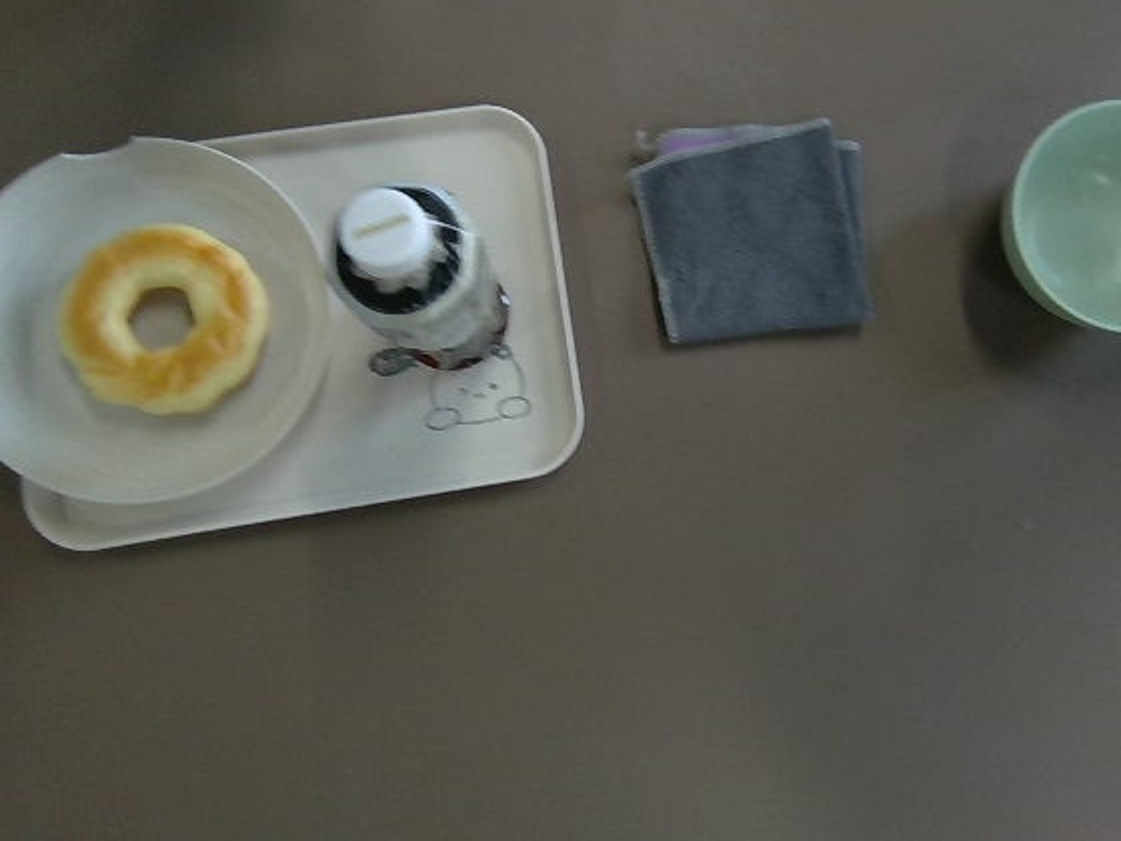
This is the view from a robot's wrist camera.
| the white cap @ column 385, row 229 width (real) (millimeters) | 38 |
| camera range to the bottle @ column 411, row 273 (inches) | 15.0 |
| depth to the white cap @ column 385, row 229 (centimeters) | 37.3 |
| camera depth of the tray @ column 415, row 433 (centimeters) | 53.4 |
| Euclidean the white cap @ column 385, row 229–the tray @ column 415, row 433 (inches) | 7.4 |
